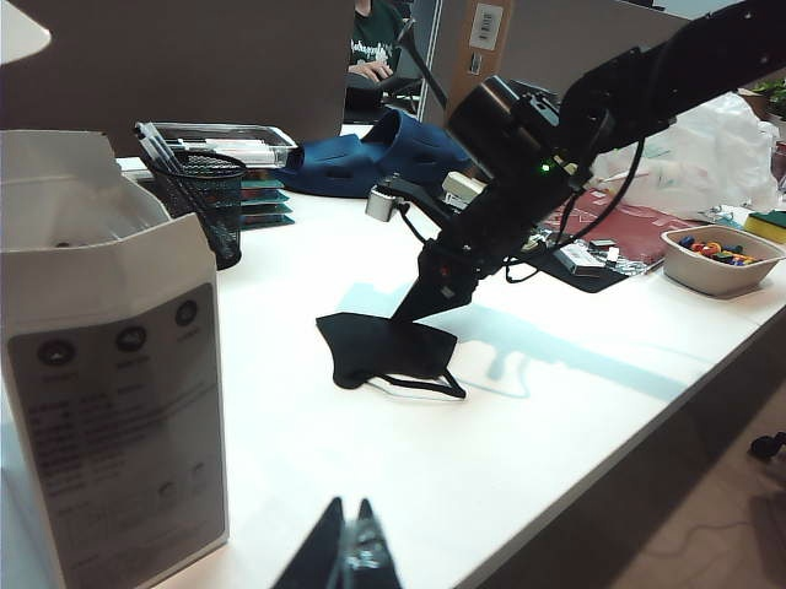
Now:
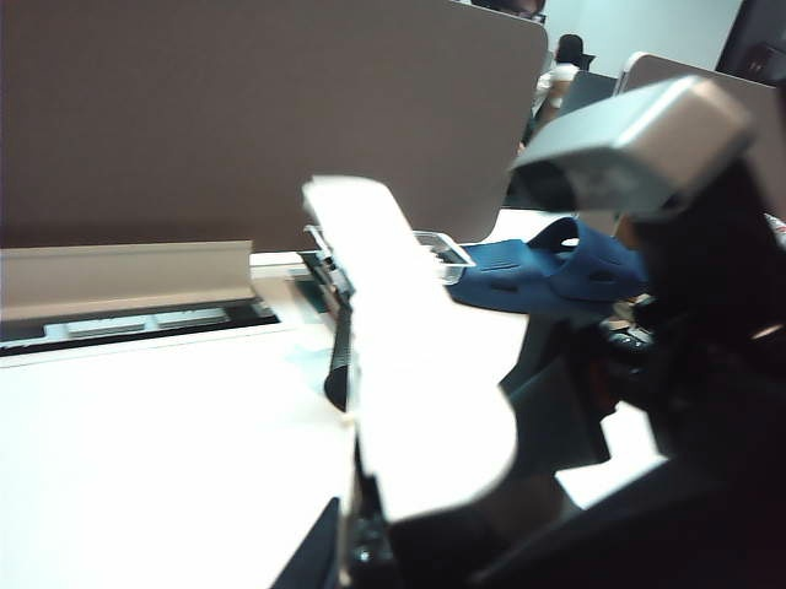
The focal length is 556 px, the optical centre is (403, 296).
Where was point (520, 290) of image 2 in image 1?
[354, 176]
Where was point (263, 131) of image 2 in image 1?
[80, 35]
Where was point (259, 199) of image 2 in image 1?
[88, 104]
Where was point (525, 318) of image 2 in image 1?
[361, 201]
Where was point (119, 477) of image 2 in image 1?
out of view
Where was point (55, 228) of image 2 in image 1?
out of view
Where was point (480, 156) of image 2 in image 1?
[311, 59]
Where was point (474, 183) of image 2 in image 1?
[310, 87]
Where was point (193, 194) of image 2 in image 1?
[18, 100]
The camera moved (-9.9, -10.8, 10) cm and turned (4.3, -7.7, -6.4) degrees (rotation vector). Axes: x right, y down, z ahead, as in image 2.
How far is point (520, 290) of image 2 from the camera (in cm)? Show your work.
Match in image 1: (354, 176)
Lens distortion: small
With the camera's turn undone = (354, 176) rotated by (-4.3, 7.7, 6.4) degrees = (440, 219)
Parallax in x = 440 - 520 = -80 px
Pixels from centre = 440 - 403 = 37 px
Depth = (focal length × move right - pixels from centre × move ahead) / parallax = (556 × (-9.9) - 37 × 10) / (-80) = (-5504.4 - 370) / (-80) = -5874.4 / (-80) = 73.4 cm
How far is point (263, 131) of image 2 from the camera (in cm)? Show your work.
Match in image 1: (80, 35)
Lens distortion: small
With the camera's turn undone = (80, 35) rotated by (-4.3, 7.7, 6.4) degrees = (207, 71)
Parallax in y = 71 - 131 = -60 px
Pixels from centre = 71 - 296 = -225 px
Depth = (focal length × move down - pixels from centre × move ahead) / parallax = (556 × (-10.8) - (-225) × 10) / (-60) = (-6004.8 - (-2250)) / (-60) = -3754.8 / (-60) = 62.6 cm
